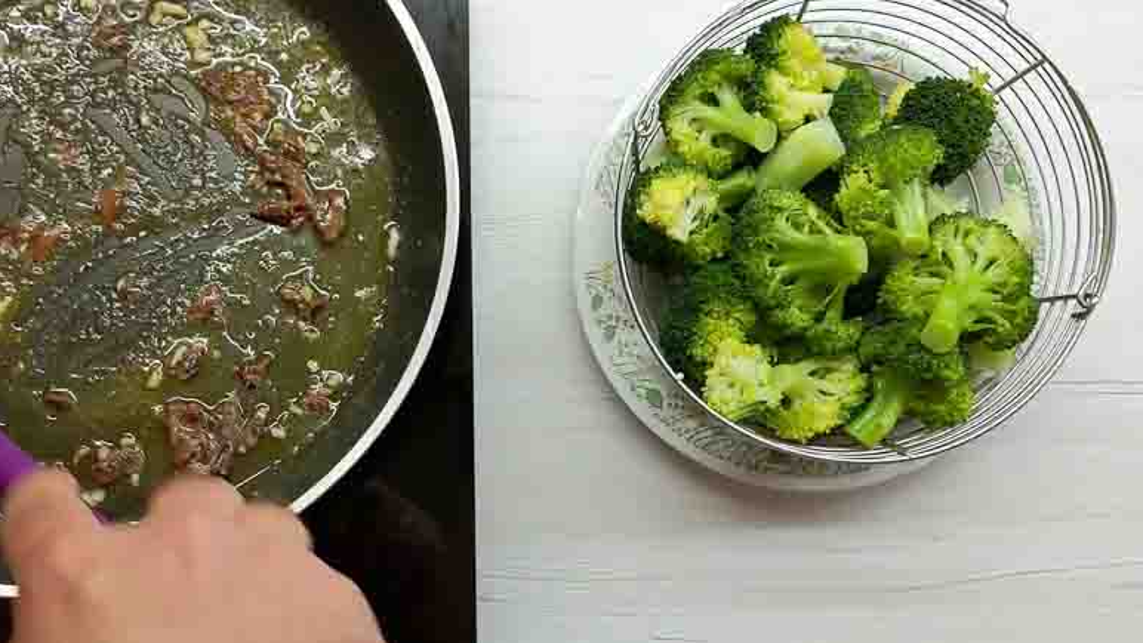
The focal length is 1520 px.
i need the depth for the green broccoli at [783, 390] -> 64.3 centimetres
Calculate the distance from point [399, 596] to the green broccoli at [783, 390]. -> 18.8 centimetres
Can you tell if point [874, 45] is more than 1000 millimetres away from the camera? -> No
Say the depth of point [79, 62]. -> 67.5 centimetres
